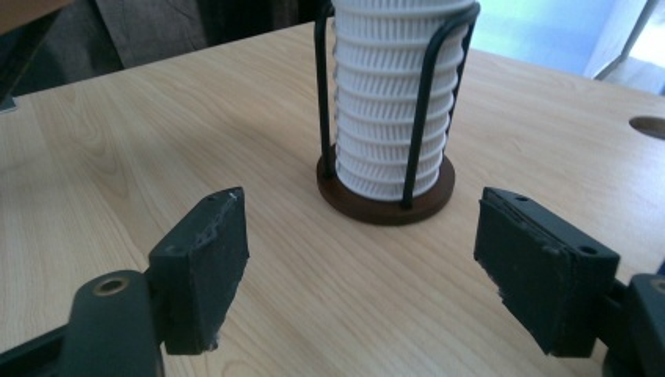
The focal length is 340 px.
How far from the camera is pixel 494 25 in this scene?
1613 millimetres

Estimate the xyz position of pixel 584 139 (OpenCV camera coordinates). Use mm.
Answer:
(232, -45, 311)

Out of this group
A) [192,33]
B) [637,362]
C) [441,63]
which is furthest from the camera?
[192,33]

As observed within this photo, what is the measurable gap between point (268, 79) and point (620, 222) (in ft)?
1.256

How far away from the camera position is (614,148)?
0.298 meters

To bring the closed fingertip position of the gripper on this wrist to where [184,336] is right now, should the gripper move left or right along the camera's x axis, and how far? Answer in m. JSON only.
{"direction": "left", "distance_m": 0.039}

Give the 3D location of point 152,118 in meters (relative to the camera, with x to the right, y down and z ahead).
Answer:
(-0.195, -0.075, 0.370)

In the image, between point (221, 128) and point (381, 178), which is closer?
point (381, 178)

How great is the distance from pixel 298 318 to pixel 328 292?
0.073 ft

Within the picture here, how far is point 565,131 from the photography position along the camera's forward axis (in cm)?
32.2

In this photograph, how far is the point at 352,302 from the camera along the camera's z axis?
0.629 ft

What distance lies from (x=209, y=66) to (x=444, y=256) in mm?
421

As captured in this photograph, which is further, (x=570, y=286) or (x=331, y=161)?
(x=331, y=161)

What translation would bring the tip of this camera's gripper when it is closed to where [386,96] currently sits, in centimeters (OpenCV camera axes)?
(2.1, -5.7, 7.6)

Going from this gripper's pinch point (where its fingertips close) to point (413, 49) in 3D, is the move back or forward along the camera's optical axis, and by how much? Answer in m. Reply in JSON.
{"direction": "forward", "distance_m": 0.059}

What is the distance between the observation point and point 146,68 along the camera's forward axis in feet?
1.599

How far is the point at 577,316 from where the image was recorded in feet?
0.227

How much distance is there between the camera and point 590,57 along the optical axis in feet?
4.659

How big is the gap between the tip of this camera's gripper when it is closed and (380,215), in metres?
0.121

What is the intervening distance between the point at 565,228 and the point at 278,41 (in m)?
0.558

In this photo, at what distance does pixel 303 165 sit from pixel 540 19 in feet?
5.471

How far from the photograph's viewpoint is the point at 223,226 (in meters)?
0.082

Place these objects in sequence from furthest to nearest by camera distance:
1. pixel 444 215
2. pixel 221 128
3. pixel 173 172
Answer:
pixel 221 128, pixel 173 172, pixel 444 215

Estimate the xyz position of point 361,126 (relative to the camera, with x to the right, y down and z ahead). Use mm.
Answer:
(18, -38, 209)

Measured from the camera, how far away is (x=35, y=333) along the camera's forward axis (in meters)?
0.184

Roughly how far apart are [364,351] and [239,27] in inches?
53.37

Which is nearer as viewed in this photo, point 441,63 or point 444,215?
point 441,63
